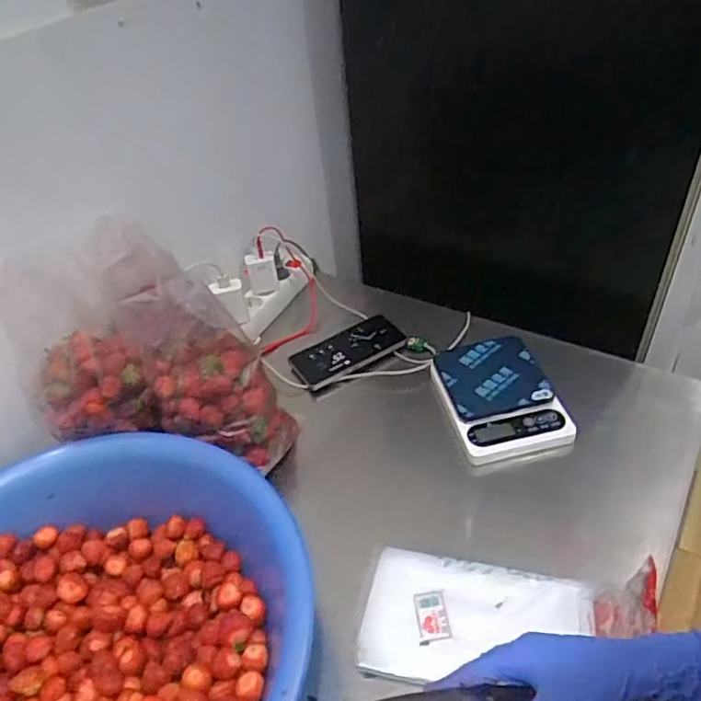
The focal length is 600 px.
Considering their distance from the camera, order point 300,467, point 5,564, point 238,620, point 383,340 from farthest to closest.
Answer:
point 383,340, point 300,467, point 5,564, point 238,620

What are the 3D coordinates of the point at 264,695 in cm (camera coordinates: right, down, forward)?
(-7.2, 28.8, 50.1)

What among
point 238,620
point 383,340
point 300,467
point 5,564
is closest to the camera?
point 238,620

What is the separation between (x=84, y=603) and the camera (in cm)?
59.3

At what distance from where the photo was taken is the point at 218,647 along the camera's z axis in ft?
1.74

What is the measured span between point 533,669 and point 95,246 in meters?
0.58

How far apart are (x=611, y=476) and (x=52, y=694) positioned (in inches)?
25.50

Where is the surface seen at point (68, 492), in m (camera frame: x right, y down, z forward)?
(-0.307, 0.155, 0.652)

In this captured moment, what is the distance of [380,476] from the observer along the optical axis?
0.77 meters

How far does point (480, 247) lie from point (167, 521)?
0.69 meters

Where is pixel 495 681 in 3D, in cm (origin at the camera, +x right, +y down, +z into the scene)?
(10.3, 23.6, 42.8)

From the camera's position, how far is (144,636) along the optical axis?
0.56 metres

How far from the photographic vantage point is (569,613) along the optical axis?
56.1 centimetres

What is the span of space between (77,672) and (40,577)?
4.34 inches

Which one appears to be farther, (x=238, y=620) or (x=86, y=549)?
(x=86, y=549)

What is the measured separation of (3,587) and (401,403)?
19.92 inches

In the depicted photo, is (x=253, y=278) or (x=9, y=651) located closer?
(x=9, y=651)

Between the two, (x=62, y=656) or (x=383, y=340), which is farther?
(x=383, y=340)

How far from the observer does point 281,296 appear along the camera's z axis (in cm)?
96.5

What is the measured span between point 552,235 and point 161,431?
0.70 meters

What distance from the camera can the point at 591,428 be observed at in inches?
29.74

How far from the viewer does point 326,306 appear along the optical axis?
0.94 m

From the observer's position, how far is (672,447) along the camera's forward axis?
0.76 meters
